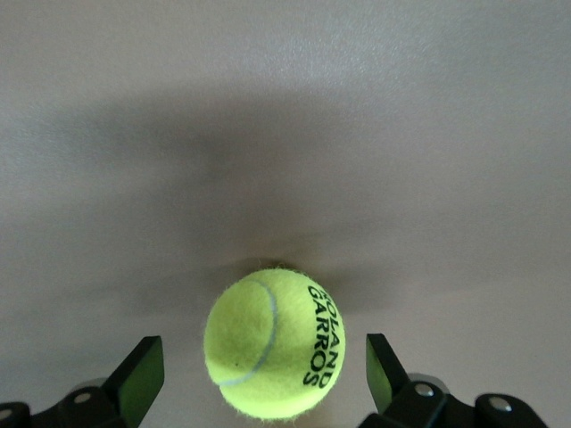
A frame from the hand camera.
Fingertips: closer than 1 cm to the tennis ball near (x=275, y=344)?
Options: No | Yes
No
